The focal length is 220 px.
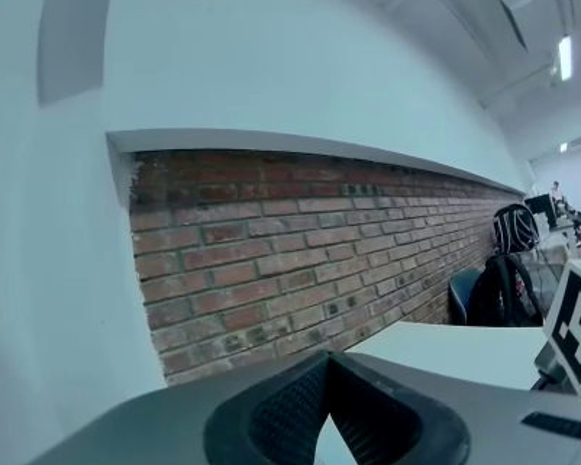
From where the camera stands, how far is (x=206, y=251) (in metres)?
0.58

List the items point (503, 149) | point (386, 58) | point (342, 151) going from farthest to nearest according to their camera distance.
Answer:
point (503, 149)
point (386, 58)
point (342, 151)

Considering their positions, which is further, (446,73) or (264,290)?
(446,73)

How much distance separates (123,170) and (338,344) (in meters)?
0.81

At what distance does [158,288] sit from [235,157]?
44.4 centimetres

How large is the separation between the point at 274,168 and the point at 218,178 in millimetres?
192

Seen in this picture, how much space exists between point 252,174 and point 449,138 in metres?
1.30

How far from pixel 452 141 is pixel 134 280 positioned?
1.75m

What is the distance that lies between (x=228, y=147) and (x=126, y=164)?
0.28m

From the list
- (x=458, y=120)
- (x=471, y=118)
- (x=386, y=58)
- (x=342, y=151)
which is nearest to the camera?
(x=342, y=151)

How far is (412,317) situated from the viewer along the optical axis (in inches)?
32.31

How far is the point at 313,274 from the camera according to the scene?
691 mm

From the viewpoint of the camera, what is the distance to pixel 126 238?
0.50 m

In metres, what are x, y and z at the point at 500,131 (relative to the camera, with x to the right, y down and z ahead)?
(3.430, -1.796, 2.527)

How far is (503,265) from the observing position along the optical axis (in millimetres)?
738

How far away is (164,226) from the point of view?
555 millimetres

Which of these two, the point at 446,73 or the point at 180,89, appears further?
the point at 446,73

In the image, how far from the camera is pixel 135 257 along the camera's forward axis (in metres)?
0.51

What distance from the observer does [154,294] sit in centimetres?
50.3

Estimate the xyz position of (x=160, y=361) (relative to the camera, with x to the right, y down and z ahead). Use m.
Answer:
(-0.331, 0.310, 0.462)

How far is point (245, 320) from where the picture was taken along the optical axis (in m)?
0.57

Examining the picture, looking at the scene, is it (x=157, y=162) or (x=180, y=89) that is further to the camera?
(x=157, y=162)

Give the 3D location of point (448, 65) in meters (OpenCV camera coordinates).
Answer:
(1.833, -2.094, 1.907)
